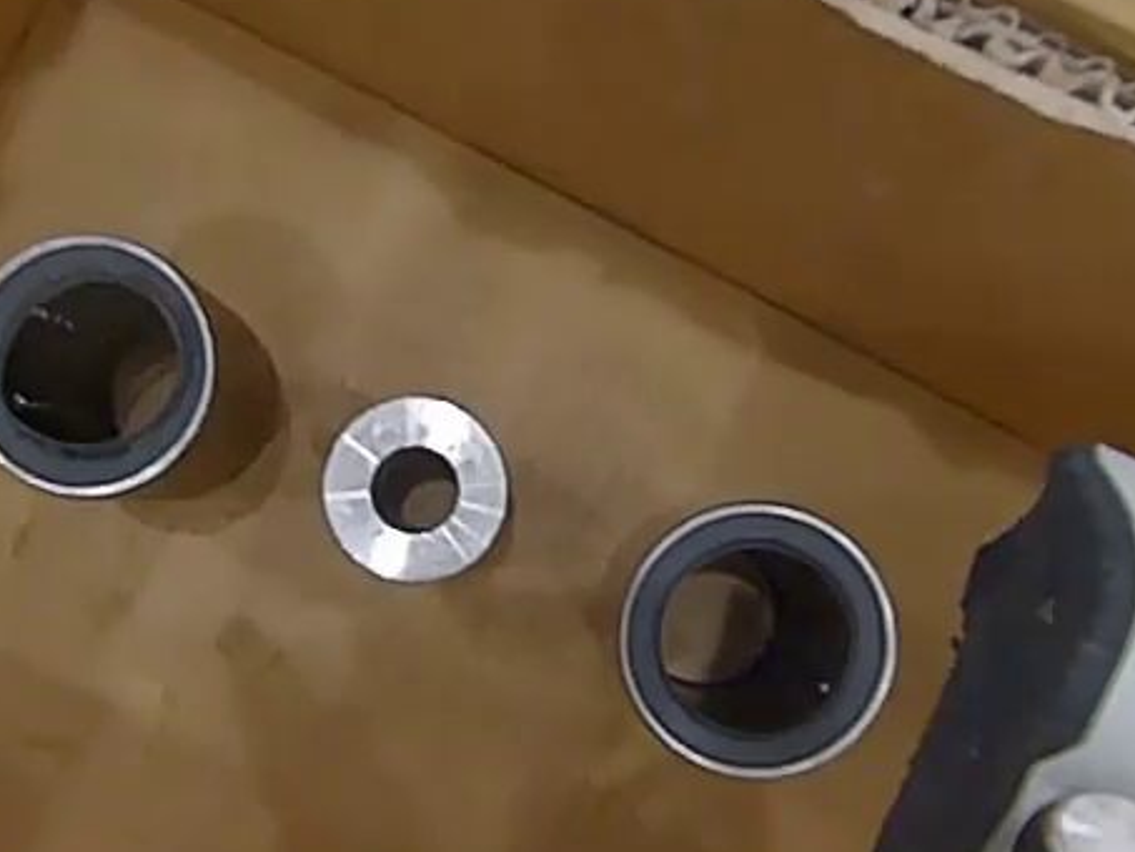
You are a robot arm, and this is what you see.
**How wide should I open the fingers to get around the small metal sleeve located at (795, 685)?**
52 mm

